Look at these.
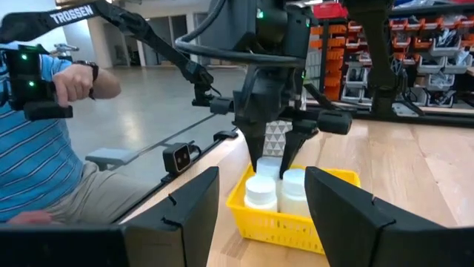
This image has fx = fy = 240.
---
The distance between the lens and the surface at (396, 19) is 183 cm.
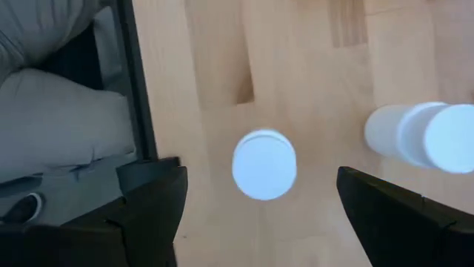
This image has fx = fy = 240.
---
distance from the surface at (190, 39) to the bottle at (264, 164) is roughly 13 cm
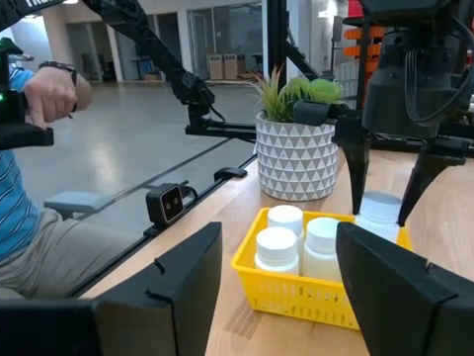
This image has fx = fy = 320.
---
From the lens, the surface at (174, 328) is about 6 cm away.
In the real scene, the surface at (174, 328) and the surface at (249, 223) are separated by 39 cm, point to point.
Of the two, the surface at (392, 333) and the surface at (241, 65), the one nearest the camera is the surface at (392, 333).
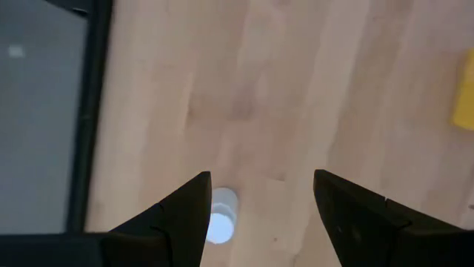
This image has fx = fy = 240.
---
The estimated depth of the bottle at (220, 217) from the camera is 25 cm.
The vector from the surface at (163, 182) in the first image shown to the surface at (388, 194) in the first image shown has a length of 37 cm.
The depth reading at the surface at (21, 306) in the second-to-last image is 4 cm.
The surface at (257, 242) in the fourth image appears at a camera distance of 33 cm.
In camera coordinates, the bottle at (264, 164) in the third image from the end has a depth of 13 cm.
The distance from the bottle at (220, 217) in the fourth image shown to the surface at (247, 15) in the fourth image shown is 22 cm.
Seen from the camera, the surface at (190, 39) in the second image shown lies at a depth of 20 cm.
